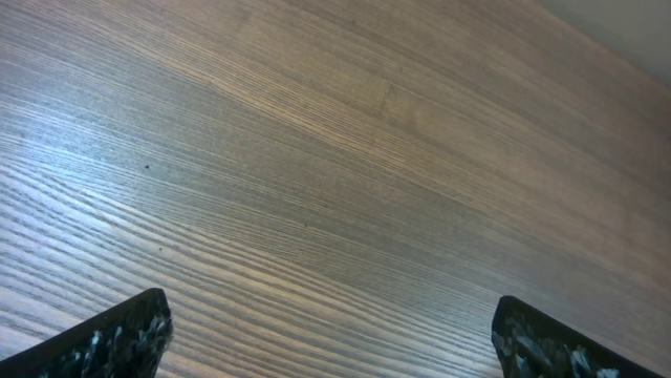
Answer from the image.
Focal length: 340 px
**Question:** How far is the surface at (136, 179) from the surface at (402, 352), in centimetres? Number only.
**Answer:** 26.2

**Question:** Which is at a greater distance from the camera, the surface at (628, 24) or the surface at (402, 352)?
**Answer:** surface at (628, 24)

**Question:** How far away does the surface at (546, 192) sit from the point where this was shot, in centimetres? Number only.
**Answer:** 41.3

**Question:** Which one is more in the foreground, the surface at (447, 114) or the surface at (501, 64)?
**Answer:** surface at (447, 114)

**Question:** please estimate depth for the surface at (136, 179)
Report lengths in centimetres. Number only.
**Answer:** 26.2

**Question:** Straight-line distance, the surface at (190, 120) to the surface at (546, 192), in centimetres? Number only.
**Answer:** 40.6

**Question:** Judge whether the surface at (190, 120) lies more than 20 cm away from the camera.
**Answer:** yes

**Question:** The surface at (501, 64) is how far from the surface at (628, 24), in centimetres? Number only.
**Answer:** 26.7

